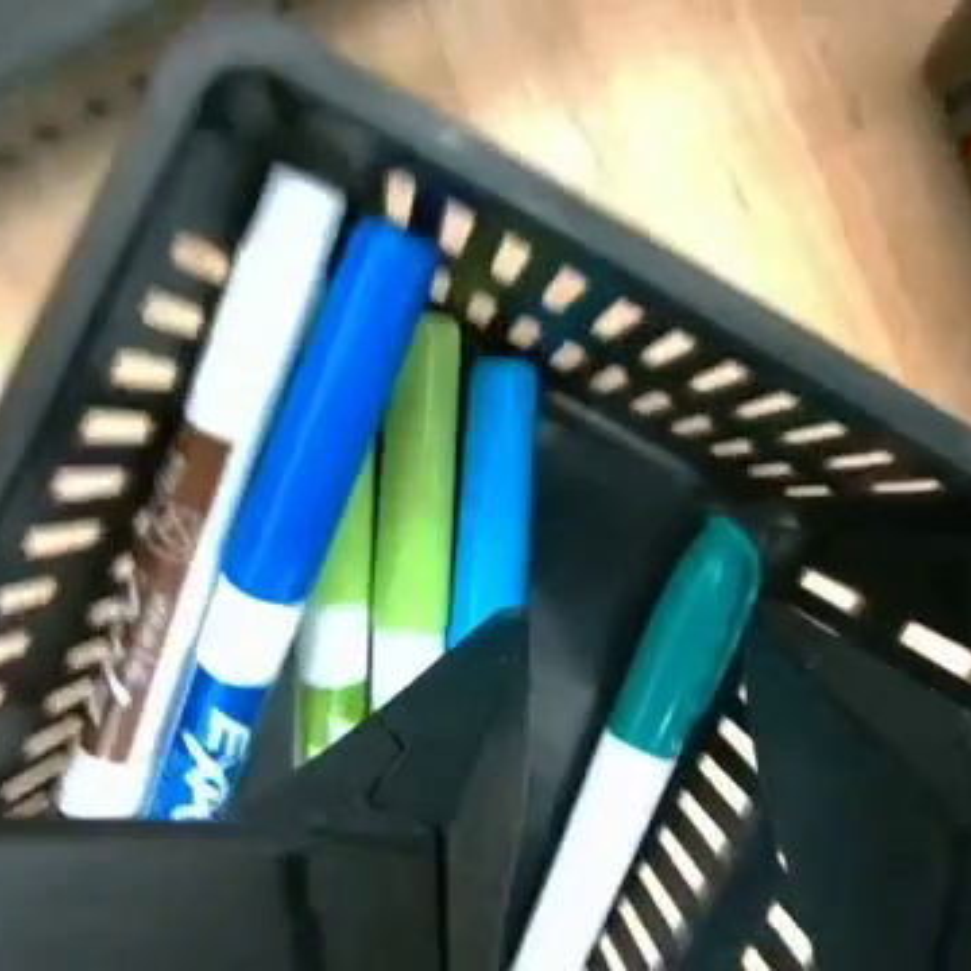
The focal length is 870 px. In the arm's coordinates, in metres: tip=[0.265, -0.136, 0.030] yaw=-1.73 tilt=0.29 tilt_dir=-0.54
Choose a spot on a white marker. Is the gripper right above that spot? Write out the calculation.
White marker: at (192, 551)
Spot straight below the gripper: (592, 588)
Offset right in the picture ≈ -0.052 m
Offset up in the picture ≈ 0.011 m
Picture right, in the arm's axes = (cos(yaw), sin(yaw)) = (cos(-1.73), sin(-1.73)) = (-0.159, -0.987)
Picture up, in the arm's axes = (-sin(yaw), cos(yaw)) = (0.987, -0.159)
Move = offset right × picture right + offset up × picture up = -0.052 × (-0.159, -0.987) + 0.011 × (0.987, -0.159) = (0.019, 0.050) m
Goal = tip + move = (0.265, -0.136) + (0.019, 0.050) = (0.284, -0.086) m
Length of the move = √(0.019² + 0.050²) = 0.053 m
Lined up (within 0.02 m)? 0.053 ≥ 0.02, so no
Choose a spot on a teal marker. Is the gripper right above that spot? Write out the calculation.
Teal marker: at (656, 686)
Spot straight below the gripper: (592, 588)
Offset right in the picture ≈ 0.008 m
Offset up in the picture ≈ -0.013 m
Picture right, in the arm's axes = (cos(yaw), sin(yaw)) = (cos(-1.73), sin(-1.73)) = (-0.159, -0.987)
Picture up, in the arm's axes = (-sin(yaw), cos(yaw)) = (0.987, -0.159)
Move = offset right × picture right + offset up × picture up = 0.008 × (-0.159, -0.987) + (-0.013) × (0.987, -0.159) = (-0.014, -0.006) m
Goal = tip + move = (0.265, -0.136) + (-0.014, -0.006) = (0.251, -0.142) m
Length of the move = √((-0.014)² + (-0.006)²) = 0.015 m
Lined up (within 0.02 m)? 0.015 < 0.02, so yes
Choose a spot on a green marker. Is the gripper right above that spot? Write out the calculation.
Green marker: at (408, 513)
Spot straight below the gripper: (592, 588)
Offset right in the picture ≈ -0.028 m
Offset up in the picture ≈ 0.014 m
Picture right, in the arm's axes = (cos(yaw), sin(yaw)) = (cos(-1.73), sin(-1.73)) = (-0.159, -0.987)
Picture up, in the arm's axes = (-sin(yaw), cos(yaw)) = (0.987, -0.159)
Move = offset right × picture right + offset up × picture up = -0.028 × (-0.159, -0.987) + 0.014 × (0.987, -0.159) = (0.018, 0.025) m
Goal = tip + move = (0.265, -0.136) + (0.018, 0.025) = (0.283, -0.111) m
Length of the move = √(0.018² + 0.025²) = 0.031 m
Lined up (within 0.02 m)? 0.031 ≥ 0.02, so no
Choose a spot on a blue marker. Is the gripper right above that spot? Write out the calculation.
Blue marker: at (300, 513)
Spot straight below the gripper: (592, 588)
Offset right in the picture ≈ -0.040 m
Offset up in the picture ≈ 0.016 m
Picture right, in the arm's axes = (cos(yaw), sin(yaw)) = (cos(-1.73), sin(-1.73)) = (-0.159, -0.987)
Picture up, in the arm's axes = (-sin(yaw), cos(yaw)) = (0.987, -0.159)
Move = offset right × picture right + offset up × picture up = -0.040 × (-0.159, -0.987) + 0.016 × (0.987, -0.159) = (0.022, 0.037) m
Goal = tip + move = (0.265, -0.136) + (0.022, 0.037) = (0.287, -0.099) m
Length of the move = √(0.022² + 0.037²) = 0.043 m
Lined up (within 0.02 m)? 0.043 ≥ 0.02, so no
